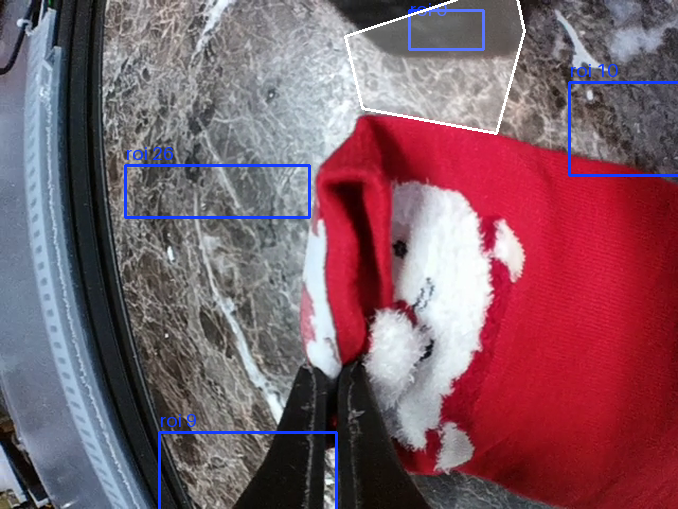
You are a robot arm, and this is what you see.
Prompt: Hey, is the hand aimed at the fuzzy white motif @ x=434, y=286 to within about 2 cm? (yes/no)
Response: No.

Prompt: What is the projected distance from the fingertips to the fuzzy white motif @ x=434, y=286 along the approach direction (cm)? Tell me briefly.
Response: About 1.0 cm, forward only.

